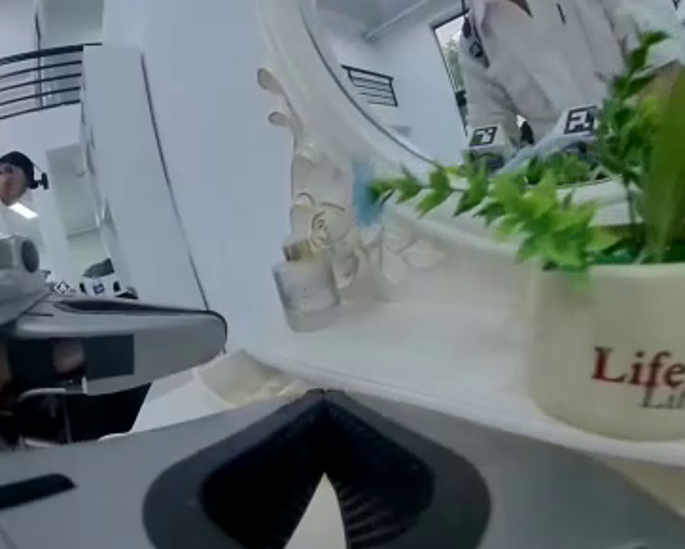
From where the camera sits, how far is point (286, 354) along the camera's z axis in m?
0.275

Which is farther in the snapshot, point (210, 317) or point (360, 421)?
point (210, 317)

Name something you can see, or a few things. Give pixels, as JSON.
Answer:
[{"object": "small frosted glass jar", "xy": [305, 288]}]

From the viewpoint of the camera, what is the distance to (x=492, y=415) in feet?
0.476

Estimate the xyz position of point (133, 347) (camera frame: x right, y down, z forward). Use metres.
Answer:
(-0.091, 0.033, 0.106)

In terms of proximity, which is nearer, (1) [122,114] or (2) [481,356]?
(2) [481,356]

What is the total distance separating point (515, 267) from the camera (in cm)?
21.8

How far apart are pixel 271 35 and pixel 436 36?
13.345 feet

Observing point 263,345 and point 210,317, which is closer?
point 210,317

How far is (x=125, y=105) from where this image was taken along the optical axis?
899 millimetres

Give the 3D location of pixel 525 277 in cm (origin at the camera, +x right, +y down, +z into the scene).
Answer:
(15.1, 0.4, 21.5)

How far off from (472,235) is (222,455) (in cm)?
22.3

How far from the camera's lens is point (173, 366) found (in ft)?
0.393

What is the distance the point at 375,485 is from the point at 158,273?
123.1 cm

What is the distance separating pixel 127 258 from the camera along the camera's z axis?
95.4cm

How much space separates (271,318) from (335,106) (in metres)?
0.278

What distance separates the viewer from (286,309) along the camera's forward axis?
1.025 feet

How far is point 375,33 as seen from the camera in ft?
11.256
